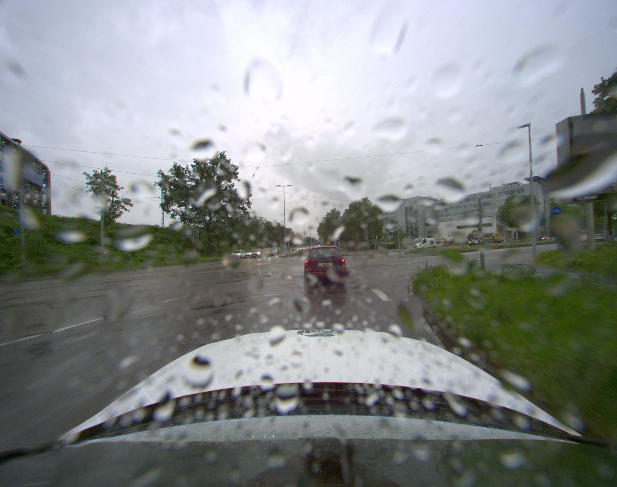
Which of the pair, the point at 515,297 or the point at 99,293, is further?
the point at 99,293

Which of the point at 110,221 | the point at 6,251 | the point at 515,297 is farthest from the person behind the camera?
the point at 110,221

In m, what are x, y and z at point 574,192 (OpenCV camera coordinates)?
(8.78, -1.66, 7.75)

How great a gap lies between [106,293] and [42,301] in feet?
5.23

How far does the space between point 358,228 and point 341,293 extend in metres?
61.4

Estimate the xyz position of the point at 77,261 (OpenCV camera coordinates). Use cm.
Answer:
(-2087, 168, 2050)

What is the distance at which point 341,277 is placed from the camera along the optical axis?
326 inches

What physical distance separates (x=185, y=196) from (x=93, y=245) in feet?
55.2

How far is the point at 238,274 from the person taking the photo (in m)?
13.0

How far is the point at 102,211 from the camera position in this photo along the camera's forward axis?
2883 cm

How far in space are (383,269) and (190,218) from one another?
1710 inches

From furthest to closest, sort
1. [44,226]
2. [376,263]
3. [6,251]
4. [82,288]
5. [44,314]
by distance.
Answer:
[44,226]
[6,251]
[376,263]
[82,288]
[44,314]

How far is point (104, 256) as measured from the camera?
23.6 metres

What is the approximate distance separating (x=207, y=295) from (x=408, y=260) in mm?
15180

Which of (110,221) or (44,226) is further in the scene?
(110,221)

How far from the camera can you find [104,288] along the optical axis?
9922 millimetres

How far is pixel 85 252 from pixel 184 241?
23.6 meters

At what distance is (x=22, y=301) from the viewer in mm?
7563

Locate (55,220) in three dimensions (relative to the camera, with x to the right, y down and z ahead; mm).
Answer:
(-30573, -2560, 27464)

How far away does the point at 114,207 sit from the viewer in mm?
29551

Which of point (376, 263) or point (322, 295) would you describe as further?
point (376, 263)

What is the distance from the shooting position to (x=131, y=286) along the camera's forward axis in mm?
10029

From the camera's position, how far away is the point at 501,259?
1554cm
